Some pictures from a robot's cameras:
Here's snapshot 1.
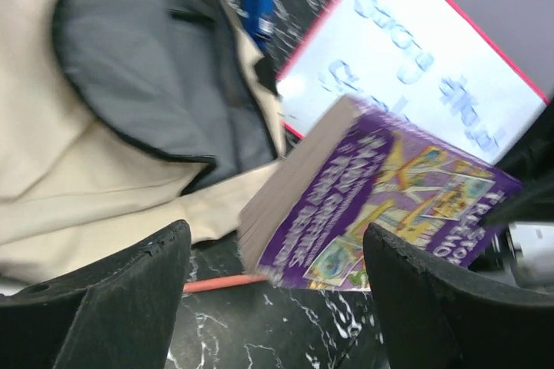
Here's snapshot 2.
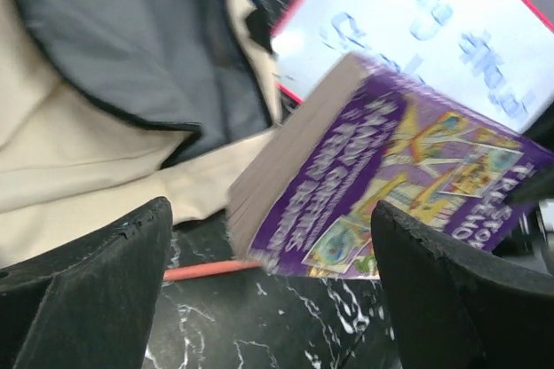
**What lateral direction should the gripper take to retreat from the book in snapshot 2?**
Left

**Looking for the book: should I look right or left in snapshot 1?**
Right

